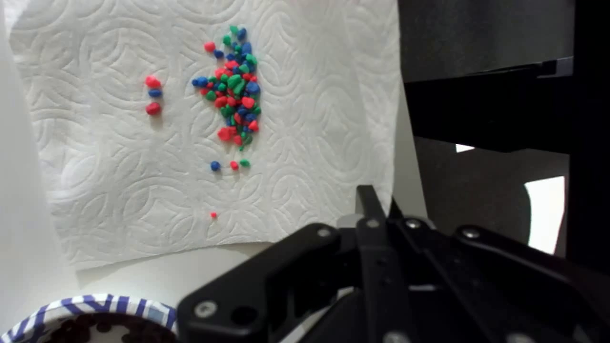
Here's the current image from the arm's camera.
A straight line from the white paper towel at pixel 314,114 to point 375,221 would be 13 cm long.
The z-distance from the camera to the white paper towel at pixel 314,114 is 25 cm.
Point 201,70 sits 24 cm from the camera.
The z-distance from the camera to point 71,112 is 22 cm.
In camera coordinates, point 284,162 has a depth of 26 cm.
